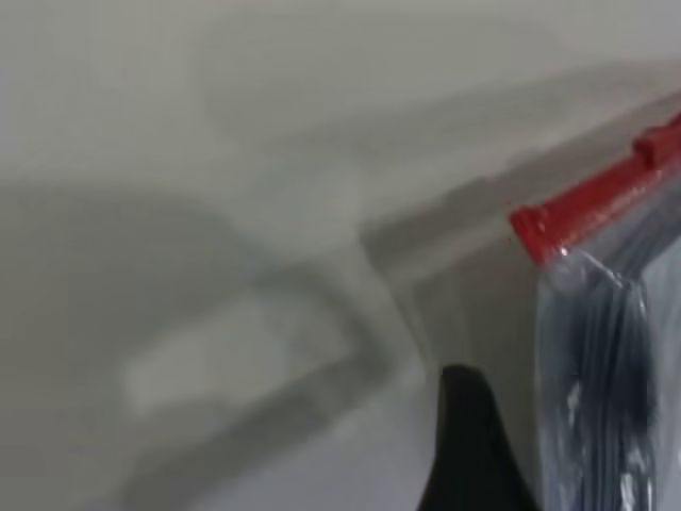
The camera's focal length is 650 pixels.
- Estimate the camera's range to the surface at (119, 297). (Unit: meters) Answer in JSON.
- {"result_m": 0.136}
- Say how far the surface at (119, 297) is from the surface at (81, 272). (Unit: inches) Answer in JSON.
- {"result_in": 0.4}
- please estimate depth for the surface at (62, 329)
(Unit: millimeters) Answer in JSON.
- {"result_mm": 131}
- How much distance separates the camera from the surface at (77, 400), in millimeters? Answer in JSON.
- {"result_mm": 131}
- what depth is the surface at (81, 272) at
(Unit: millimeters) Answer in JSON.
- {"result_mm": 133}
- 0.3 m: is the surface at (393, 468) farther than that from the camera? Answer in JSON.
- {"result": false}
